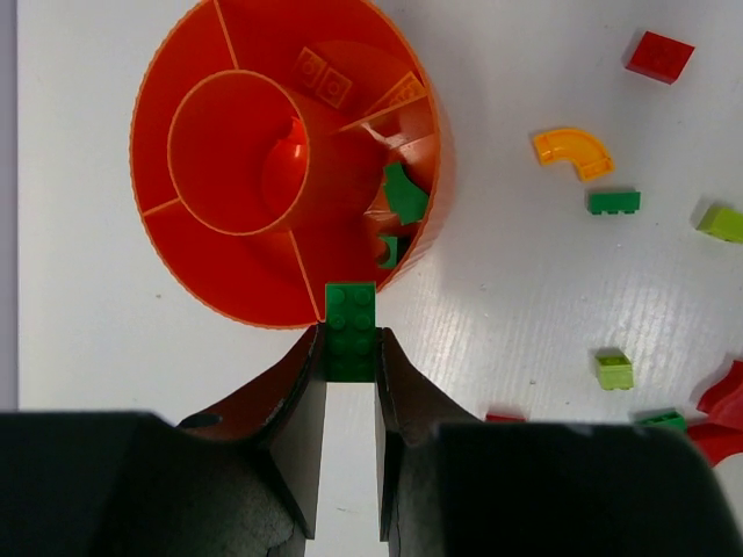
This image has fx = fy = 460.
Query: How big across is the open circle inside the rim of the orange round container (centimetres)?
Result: 5.9
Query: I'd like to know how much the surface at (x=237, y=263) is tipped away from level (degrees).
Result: 81
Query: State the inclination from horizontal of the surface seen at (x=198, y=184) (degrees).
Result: 85
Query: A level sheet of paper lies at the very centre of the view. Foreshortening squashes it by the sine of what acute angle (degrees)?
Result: 71
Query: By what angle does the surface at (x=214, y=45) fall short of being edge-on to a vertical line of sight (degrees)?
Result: 10
